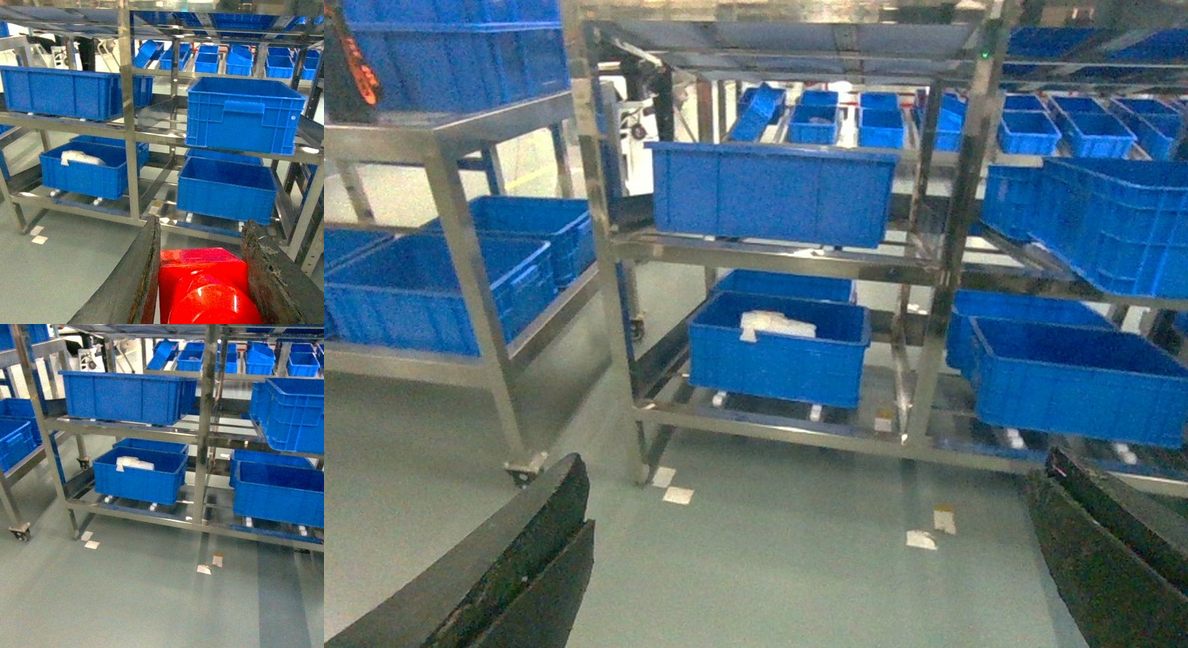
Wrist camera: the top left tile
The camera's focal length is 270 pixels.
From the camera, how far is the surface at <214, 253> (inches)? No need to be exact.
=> 3 in
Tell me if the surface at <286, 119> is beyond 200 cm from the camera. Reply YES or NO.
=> NO
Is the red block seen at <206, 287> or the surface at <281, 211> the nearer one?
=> The red block seen at <206, 287>
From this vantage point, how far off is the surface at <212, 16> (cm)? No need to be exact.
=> 83 cm
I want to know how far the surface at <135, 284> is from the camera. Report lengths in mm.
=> 68 mm
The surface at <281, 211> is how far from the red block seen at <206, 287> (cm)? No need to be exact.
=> 136 cm
